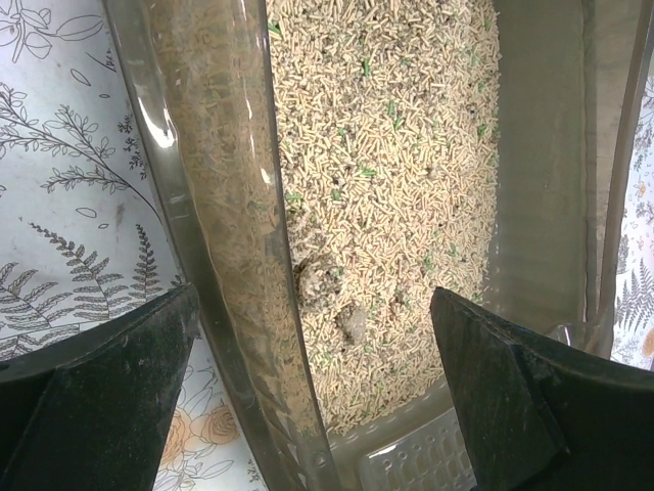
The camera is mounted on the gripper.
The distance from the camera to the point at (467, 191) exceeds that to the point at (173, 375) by 16.6 centimeters.
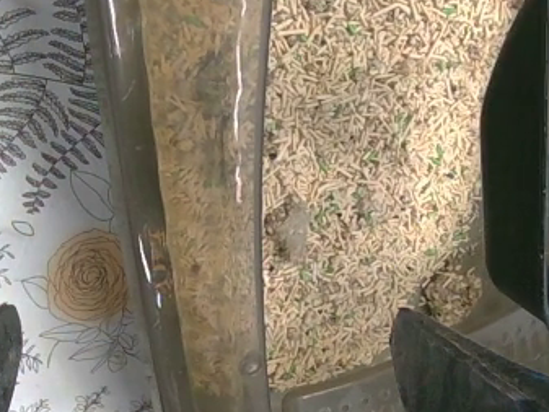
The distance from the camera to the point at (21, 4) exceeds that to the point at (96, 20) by 5.2 centimeters.
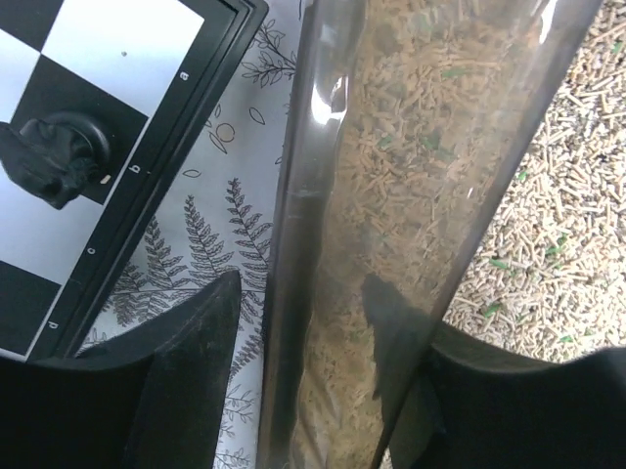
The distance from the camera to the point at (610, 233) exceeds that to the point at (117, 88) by 6.0 centimeters.
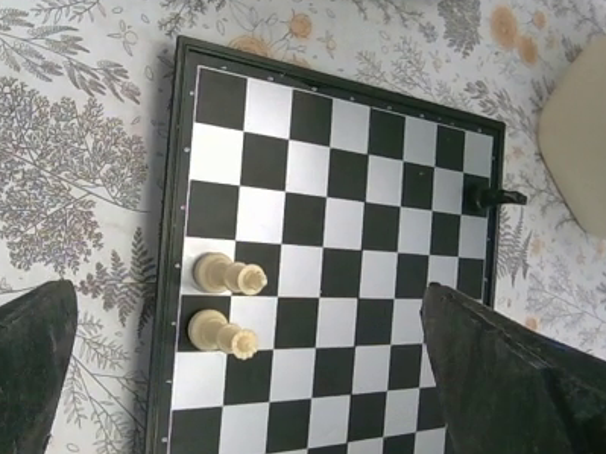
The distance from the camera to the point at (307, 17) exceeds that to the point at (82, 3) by 9.7 centimeters.
